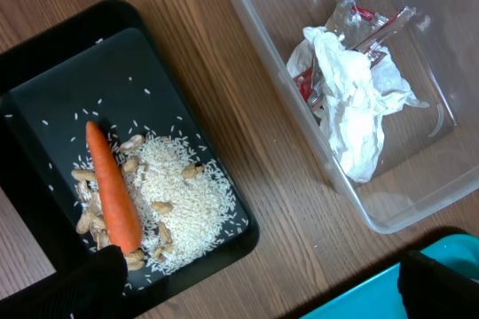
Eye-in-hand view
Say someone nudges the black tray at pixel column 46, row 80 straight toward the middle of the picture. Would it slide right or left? Right.
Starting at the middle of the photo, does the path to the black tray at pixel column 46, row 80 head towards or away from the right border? Away from.
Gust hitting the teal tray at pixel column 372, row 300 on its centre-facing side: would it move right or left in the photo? Right.
